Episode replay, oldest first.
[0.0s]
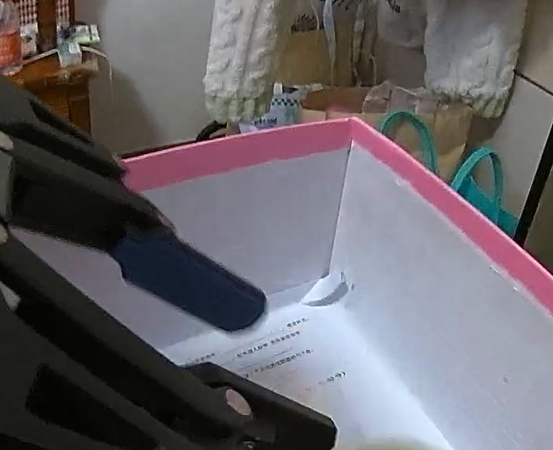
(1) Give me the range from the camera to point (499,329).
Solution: 20.6 cm
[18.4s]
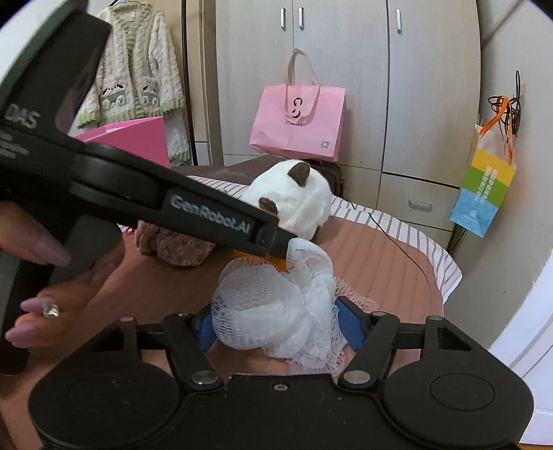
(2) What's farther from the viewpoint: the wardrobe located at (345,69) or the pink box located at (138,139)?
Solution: The wardrobe
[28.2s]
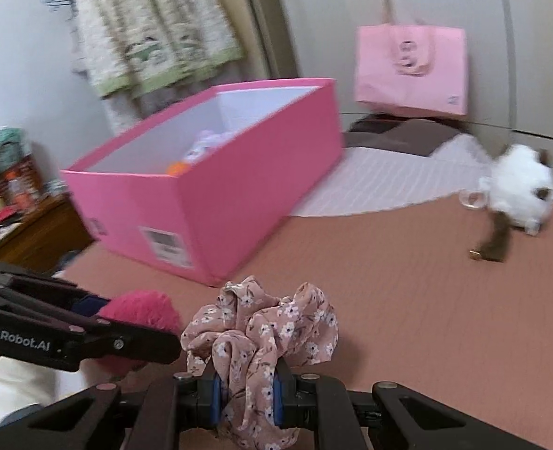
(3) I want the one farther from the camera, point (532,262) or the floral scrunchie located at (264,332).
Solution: Point (532,262)
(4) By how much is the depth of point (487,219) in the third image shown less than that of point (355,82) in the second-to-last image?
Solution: 44.9 cm
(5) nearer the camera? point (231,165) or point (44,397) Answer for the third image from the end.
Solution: Point (44,397)
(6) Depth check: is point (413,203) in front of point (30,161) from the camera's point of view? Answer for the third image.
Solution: Yep
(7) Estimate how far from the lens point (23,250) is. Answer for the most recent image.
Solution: 104.2 cm
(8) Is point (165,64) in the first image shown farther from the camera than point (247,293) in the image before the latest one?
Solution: Yep
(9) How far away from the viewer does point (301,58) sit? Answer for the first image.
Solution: 141.5 cm
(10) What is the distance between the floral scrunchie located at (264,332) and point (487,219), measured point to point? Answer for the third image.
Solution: 28.7 cm
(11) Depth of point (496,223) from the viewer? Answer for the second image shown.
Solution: 47.3 cm
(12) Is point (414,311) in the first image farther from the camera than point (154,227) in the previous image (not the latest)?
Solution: Yep
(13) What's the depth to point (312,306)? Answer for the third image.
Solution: 14.2 cm
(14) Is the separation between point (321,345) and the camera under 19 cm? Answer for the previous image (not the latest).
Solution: Yep
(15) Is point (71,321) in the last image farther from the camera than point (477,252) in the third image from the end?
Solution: Nope
